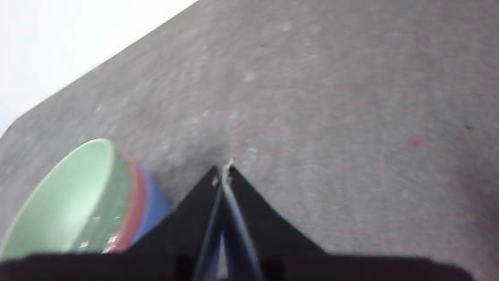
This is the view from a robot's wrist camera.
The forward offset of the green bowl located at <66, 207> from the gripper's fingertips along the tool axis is 24 centimetres.
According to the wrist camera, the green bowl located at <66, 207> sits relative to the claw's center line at 19 centimetres down.
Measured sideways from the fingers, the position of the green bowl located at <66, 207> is 17 centimetres left.
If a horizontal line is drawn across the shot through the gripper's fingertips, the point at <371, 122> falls above it.
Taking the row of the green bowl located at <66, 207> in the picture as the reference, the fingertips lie above it.
